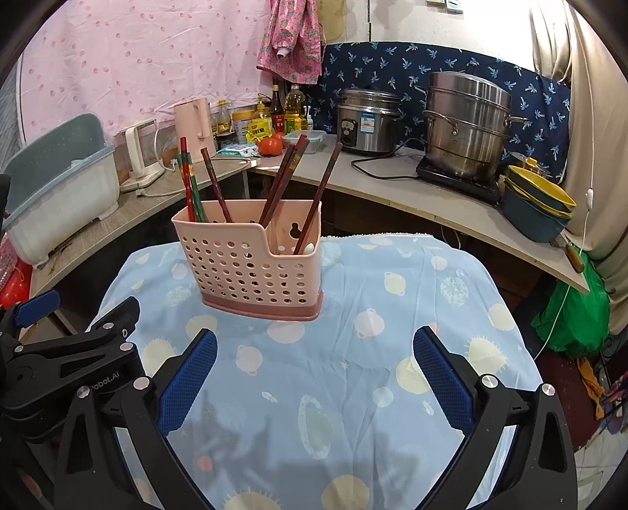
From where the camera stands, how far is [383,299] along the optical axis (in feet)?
1.133

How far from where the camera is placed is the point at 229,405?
231 mm

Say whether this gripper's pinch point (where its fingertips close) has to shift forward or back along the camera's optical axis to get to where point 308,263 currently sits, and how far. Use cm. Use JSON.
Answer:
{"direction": "forward", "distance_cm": 14.4}

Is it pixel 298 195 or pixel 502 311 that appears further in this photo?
pixel 298 195

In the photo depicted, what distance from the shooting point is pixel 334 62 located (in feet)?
2.911

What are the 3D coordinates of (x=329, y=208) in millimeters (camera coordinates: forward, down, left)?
(801, -187, -44)

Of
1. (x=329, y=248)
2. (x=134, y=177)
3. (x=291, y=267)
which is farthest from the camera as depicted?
(x=134, y=177)

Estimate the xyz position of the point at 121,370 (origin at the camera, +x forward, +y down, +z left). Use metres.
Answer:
(0.076, 0.048, 0.088)

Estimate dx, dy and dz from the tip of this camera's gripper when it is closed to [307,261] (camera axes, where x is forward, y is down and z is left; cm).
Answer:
(14.2, -3.9, 1.0)

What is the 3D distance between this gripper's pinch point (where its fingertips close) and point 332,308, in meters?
0.216

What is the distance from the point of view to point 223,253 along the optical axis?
27.4 centimetres

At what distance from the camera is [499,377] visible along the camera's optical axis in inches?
8.65

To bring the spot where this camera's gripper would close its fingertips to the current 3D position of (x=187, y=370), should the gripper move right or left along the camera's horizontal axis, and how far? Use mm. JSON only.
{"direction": "left", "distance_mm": 50}

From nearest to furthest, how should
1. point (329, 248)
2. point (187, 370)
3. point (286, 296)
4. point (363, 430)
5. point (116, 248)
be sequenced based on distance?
point (187, 370) → point (363, 430) → point (286, 296) → point (329, 248) → point (116, 248)

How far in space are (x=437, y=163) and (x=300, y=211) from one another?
0.585m

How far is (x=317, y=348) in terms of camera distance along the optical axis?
291 mm

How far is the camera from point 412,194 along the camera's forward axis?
1.938ft

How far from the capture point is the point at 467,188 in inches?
23.50

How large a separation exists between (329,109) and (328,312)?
1180 millimetres

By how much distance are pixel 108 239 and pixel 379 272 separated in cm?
58.9

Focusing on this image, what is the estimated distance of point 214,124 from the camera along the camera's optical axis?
895mm

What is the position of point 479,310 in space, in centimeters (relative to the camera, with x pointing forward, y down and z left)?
(31.0, 7.1, -25.1)

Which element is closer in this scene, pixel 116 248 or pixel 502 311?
pixel 502 311

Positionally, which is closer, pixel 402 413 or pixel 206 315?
pixel 402 413

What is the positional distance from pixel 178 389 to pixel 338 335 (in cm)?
25.3

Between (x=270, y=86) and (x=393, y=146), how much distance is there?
2.343 ft

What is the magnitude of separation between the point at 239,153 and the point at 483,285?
85.2 cm
